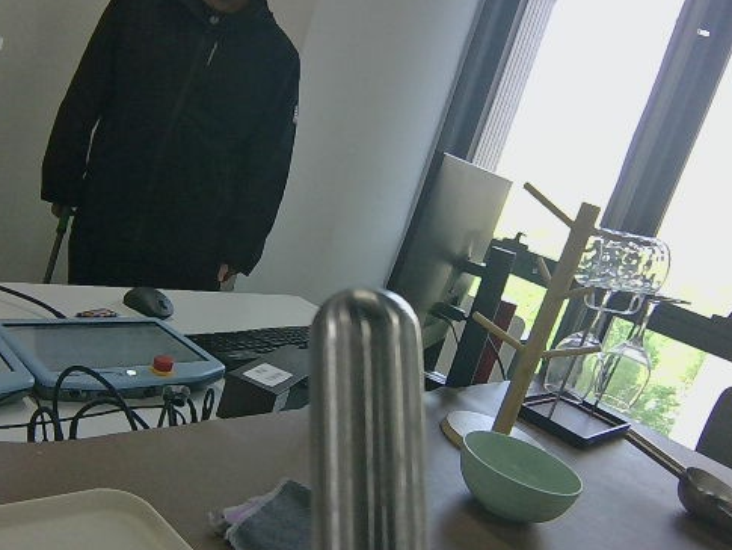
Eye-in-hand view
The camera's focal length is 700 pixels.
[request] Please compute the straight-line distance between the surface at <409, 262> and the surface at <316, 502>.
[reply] 33.5 in.
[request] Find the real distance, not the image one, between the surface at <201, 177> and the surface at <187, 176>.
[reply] 1.2 in.
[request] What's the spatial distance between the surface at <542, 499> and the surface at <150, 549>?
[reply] 15.6 in.
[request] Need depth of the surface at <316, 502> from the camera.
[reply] 4.7 in.
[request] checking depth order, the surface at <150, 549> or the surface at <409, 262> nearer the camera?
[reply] The surface at <150, 549>.
